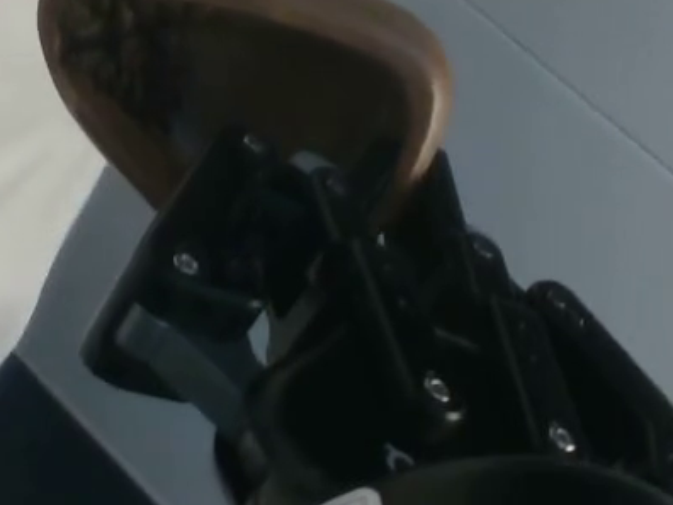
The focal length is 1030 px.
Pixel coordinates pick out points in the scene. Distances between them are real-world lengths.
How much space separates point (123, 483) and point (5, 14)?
3.283 feet

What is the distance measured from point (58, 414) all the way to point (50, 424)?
0.017m

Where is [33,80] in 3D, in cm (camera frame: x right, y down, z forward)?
(-13.5, -7.6, 45.9)

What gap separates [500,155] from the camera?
1137 millimetres

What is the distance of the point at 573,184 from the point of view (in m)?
1.116

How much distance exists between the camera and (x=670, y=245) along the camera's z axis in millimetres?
1098

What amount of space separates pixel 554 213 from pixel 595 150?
76 millimetres

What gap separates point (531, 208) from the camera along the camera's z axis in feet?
3.724

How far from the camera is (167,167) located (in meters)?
0.223

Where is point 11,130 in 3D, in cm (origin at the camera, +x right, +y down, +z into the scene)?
(-14.9, -5.6, 47.1)

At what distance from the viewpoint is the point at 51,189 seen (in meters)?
0.539

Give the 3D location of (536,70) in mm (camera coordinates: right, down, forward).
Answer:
(204, -186, 1106)

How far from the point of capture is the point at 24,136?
1.586ft

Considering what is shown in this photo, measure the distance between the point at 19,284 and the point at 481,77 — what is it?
2.162 ft

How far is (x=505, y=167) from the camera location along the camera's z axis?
1138mm

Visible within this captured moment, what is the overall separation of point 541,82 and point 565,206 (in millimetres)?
131

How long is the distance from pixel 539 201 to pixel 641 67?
6.46 inches

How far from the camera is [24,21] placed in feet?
1.390
